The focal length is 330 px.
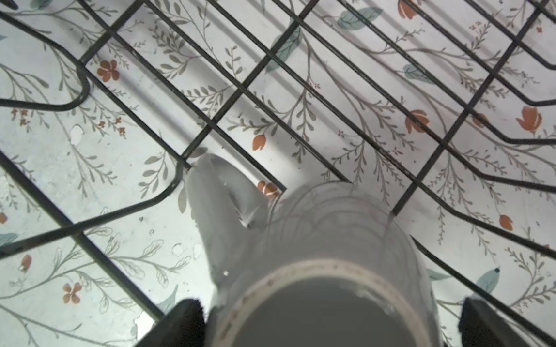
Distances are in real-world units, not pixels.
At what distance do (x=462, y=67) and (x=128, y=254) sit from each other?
23.7 centimetres

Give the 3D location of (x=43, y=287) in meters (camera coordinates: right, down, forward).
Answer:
(-0.134, 0.060, 0.227)

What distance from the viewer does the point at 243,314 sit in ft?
0.26

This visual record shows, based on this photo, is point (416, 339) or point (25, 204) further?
point (25, 204)

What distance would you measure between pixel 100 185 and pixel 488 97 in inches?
9.92

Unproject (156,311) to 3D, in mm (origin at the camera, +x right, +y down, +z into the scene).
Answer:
(-68, 74, 216)

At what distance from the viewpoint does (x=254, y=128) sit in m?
0.21

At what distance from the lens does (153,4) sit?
224mm

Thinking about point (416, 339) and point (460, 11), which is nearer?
point (416, 339)

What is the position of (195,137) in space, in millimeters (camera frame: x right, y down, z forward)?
(-50, -23, 217)

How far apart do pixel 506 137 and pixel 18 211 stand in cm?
30.7

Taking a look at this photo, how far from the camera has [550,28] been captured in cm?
18.3

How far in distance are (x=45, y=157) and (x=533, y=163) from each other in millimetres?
308

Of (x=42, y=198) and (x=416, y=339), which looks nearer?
(x=416, y=339)

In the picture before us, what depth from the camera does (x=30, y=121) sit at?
233 mm

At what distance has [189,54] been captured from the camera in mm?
220

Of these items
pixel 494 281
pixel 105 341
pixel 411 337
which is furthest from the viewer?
pixel 105 341

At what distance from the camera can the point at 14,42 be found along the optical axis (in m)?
0.24

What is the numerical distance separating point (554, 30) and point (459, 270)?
164mm

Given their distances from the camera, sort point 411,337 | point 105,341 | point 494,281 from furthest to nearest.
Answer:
point 105,341, point 494,281, point 411,337

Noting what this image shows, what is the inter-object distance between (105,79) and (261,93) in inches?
3.99

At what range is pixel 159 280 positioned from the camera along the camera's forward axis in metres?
0.22

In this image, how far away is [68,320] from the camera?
0.22 m
